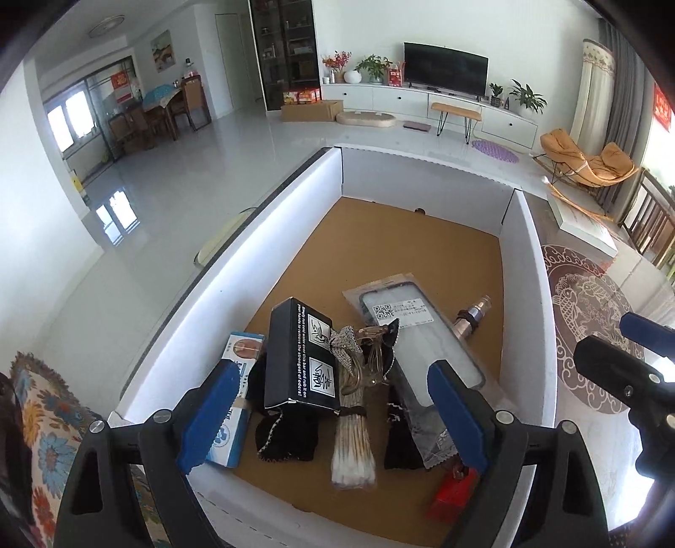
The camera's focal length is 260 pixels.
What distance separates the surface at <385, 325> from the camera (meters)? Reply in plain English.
Estimated at 0.234m.
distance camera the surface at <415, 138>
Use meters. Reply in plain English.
1.999m or so.
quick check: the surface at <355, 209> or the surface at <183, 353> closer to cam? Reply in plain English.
Closer: the surface at <183, 353>
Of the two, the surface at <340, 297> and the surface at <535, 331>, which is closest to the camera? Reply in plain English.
The surface at <535, 331> is closer.
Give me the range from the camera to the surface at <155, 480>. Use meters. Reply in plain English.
Approximately 0.041m.
